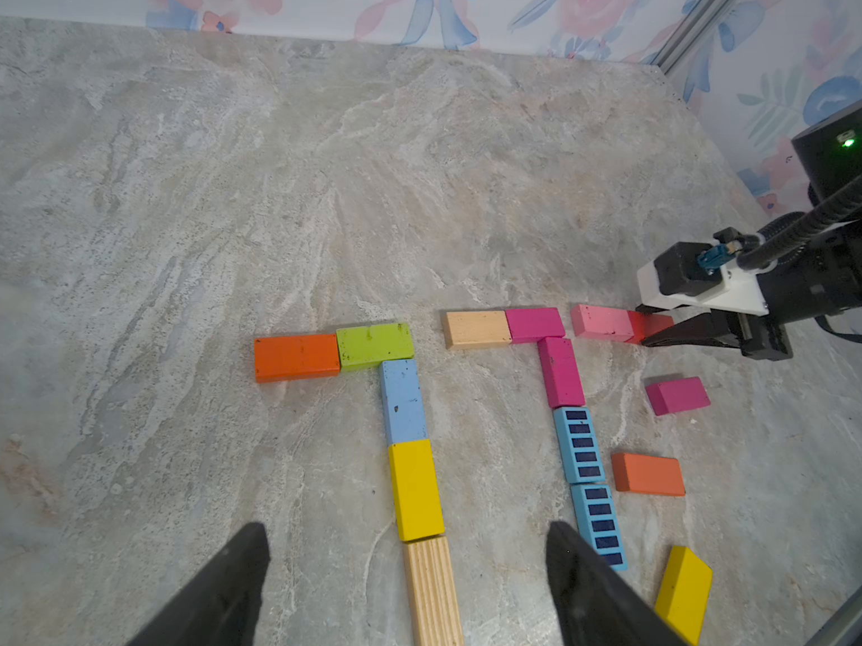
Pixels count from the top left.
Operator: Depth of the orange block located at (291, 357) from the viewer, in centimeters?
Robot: About 28.2 centimeters.
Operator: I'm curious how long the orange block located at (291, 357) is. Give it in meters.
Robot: Approximately 0.061 meters.
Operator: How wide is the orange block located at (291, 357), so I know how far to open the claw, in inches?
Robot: The orange block located at (291, 357): about 1.2 inches.
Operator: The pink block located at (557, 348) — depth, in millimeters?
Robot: I'd say 351 millimeters.
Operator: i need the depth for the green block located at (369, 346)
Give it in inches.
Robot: Roughly 11.9 inches.
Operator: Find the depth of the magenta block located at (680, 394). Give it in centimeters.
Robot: It's about 37.0 centimeters away.
